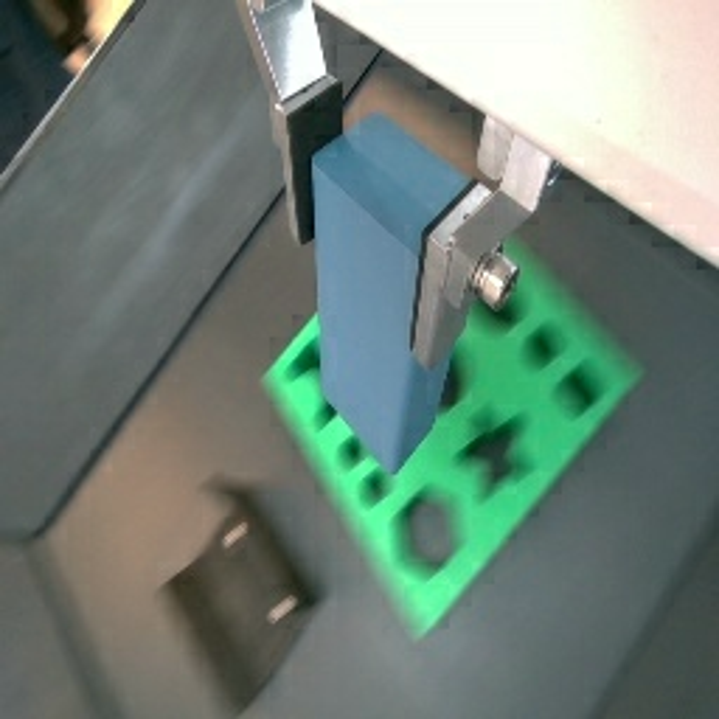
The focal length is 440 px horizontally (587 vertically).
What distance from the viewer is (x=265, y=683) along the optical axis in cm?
40.9

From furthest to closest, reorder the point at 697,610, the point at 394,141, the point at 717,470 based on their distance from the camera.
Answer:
1. the point at 717,470
2. the point at 697,610
3. the point at 394,141

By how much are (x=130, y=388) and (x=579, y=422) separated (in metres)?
0.478

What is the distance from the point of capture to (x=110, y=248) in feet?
1.613

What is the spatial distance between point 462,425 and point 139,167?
0.406m

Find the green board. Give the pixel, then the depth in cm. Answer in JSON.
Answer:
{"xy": [520, 394], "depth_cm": 36.7}

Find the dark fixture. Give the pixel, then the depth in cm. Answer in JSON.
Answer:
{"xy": [240, 585], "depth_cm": 43.8}

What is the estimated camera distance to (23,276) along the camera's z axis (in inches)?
18.60

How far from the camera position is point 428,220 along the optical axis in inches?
4.87

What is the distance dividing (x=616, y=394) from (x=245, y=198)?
1.368ft

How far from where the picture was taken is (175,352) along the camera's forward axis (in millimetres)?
530

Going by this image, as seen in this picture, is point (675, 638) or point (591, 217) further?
point (591, 217)

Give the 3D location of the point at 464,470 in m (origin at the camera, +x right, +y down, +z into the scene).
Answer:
(0.095, 0.069, 0.365)

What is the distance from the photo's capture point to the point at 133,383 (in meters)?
0.520

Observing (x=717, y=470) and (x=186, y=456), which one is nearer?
(x=717, y=470)

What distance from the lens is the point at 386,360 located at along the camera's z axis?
0.156 m

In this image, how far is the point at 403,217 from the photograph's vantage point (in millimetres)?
125

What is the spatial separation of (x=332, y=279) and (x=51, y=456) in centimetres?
50.4

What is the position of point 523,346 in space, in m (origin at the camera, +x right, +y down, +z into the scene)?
(0.148, -0.008, 0.376)
